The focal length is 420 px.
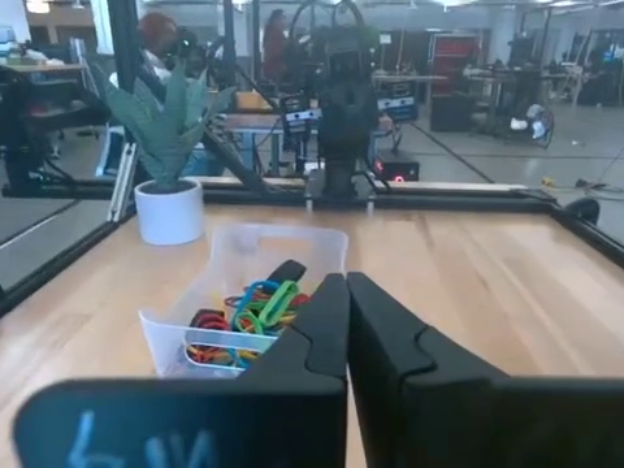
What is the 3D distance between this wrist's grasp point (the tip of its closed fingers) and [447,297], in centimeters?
40.3

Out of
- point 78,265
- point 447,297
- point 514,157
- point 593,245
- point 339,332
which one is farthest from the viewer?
point 514,157

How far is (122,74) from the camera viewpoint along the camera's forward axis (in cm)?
62.5

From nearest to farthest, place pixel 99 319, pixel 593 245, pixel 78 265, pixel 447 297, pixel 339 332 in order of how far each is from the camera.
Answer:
pixel 339 332 < pixel 99 319 < pixel 447 297 < pixel 78 265 < pixel 593 245

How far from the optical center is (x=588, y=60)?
11.704ft

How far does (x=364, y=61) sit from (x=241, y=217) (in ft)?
1.013

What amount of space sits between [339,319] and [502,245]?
2.023ft

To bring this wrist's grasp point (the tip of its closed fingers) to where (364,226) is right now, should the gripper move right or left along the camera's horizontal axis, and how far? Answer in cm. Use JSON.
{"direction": "right", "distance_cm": 7.7}

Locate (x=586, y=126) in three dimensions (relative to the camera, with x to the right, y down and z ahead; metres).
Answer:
(2.390, -0.933, 3.691)

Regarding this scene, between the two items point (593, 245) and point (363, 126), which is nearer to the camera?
point (363, 126)

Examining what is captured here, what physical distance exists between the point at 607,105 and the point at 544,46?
76.7 centimetres

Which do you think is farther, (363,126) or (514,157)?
(514,157)

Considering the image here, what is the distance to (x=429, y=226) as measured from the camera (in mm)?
694

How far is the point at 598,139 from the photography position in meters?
3.634

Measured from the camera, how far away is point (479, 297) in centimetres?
48.3

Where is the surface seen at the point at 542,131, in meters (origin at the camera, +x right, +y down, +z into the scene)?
(2.051, -0.909, 3.772)

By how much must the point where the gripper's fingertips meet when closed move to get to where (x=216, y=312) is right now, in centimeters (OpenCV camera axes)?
(-9.3, 5.2, 26.5)

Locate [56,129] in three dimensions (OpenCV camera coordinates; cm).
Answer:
(-49.7, -20.4, 79.9)

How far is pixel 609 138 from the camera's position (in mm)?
3609

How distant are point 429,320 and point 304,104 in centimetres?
32.9

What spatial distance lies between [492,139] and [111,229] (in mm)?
3801

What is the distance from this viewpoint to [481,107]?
3.732 metres

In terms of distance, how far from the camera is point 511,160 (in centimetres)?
350.7

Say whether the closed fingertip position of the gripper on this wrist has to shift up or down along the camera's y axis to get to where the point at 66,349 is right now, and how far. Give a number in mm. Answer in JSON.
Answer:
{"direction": "down", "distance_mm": 86}

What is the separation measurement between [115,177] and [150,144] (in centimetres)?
30.2

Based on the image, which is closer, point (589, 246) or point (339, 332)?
point (339, 332)

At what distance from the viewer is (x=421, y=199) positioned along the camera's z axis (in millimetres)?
775
